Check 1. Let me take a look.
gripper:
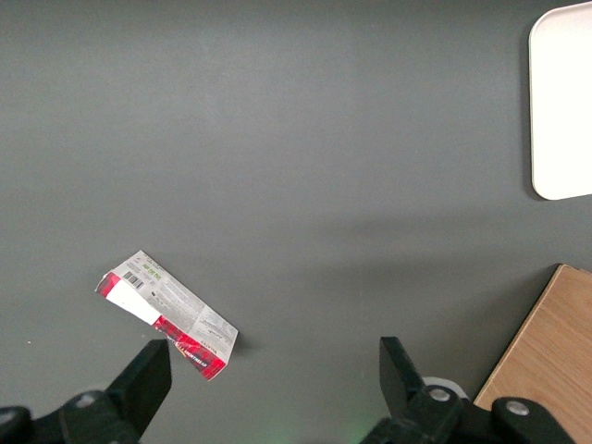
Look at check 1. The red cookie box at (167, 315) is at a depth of 51.6 centimetres.
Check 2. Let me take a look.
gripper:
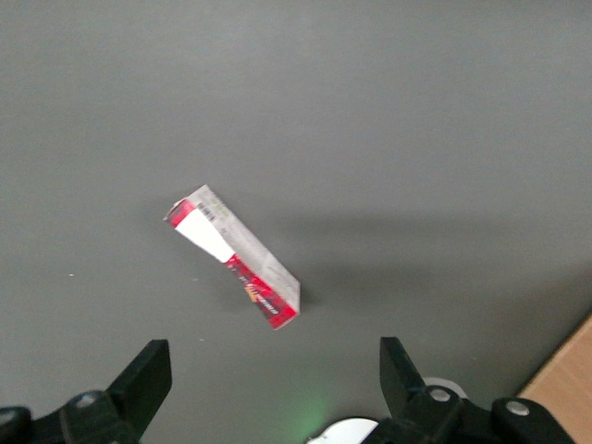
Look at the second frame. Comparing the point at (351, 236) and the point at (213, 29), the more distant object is the point at (351, 236).
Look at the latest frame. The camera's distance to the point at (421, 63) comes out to 47.6 centimetres.
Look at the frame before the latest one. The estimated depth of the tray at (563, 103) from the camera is 51.6 centimetres.
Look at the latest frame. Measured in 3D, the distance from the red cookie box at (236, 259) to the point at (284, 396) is 33.2 centimetres.
